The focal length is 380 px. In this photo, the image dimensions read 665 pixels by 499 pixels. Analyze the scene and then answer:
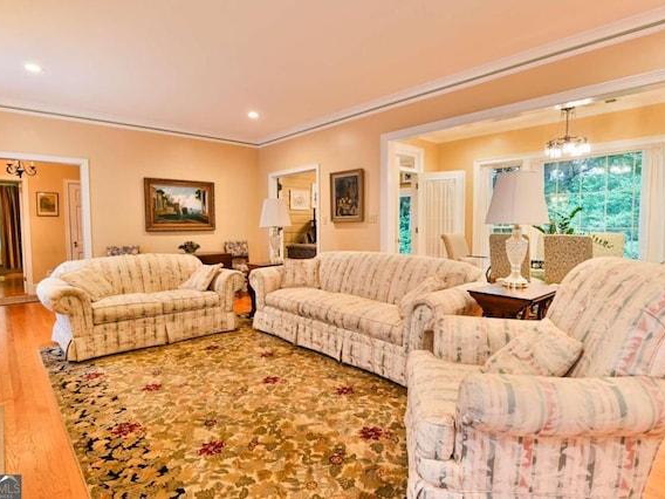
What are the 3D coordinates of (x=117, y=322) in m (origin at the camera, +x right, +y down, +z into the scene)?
(-1.96, 0.67, 3.43)

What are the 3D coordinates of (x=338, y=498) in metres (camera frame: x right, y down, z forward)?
(0.03, 1.07, 1.64)

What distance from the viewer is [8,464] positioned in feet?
6.08

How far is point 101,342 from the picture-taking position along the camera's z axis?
333 cm

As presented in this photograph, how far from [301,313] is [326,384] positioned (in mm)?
907

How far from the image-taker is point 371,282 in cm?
365

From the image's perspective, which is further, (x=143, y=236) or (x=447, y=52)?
(x=143, y=236)

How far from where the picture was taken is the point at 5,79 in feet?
12.2

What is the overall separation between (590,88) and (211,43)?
3033 mm

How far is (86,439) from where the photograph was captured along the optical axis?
81.0 inches

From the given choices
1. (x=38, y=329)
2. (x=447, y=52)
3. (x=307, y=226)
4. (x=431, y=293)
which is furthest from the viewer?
(x=307, y=226)

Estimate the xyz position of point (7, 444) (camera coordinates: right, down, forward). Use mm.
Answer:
(-1757, 1054, 2023)

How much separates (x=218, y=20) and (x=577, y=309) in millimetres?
2895

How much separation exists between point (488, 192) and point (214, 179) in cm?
437

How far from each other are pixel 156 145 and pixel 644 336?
583 centimetres

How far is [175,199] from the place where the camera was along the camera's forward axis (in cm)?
572

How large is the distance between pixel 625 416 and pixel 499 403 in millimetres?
376

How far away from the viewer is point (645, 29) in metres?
2.79

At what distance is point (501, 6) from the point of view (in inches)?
104

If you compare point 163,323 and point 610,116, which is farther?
point 610,116

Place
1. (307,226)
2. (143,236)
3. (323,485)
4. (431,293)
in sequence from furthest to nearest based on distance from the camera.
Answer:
1. (307,226)
2. (143,236)
3. (431,293)
4. (323,485)

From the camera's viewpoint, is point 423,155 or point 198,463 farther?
point 423,155

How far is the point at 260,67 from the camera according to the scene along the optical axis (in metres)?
3.59
